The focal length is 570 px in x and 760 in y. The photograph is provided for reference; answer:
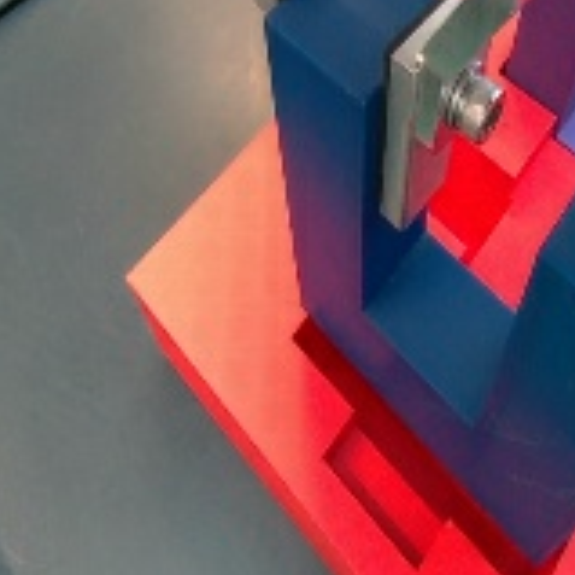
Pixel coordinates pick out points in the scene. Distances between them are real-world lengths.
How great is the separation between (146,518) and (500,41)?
0.743 feet

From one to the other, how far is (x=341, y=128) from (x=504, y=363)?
5.4 centimetres

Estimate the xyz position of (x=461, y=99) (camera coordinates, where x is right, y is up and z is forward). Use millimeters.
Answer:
(35, 28, 109)

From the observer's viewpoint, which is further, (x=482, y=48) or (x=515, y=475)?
(x=515, y=475)

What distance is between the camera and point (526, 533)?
0.544ft

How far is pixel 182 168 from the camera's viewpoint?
312 mm

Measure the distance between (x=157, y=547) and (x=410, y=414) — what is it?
0.118m

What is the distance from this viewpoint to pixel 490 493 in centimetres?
17.2

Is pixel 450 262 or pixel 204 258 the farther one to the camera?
pixel 204 258

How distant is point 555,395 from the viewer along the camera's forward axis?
116mm

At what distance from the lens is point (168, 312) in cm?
21.9

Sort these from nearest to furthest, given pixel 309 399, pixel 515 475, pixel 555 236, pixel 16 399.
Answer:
pixel 555 236
pixel 515 475
pixel 309 399
pixel 16 399

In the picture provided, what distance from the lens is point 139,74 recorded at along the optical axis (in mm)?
342

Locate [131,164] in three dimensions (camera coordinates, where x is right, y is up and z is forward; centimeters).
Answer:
(-8.6, 5.1, 31.7)

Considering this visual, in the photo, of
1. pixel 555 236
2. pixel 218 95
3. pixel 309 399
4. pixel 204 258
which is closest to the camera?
pixel 555 236

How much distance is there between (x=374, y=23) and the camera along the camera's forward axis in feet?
0.408

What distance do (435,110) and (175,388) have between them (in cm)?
18.4

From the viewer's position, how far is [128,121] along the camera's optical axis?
329 millimetres

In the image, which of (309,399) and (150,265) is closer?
(309,399)

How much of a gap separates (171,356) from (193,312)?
0.038 metres

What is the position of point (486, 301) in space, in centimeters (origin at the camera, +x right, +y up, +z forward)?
(6.1, -0.3, 17.0)

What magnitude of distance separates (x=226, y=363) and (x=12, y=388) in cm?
12.5

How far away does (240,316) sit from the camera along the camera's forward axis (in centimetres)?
21.6
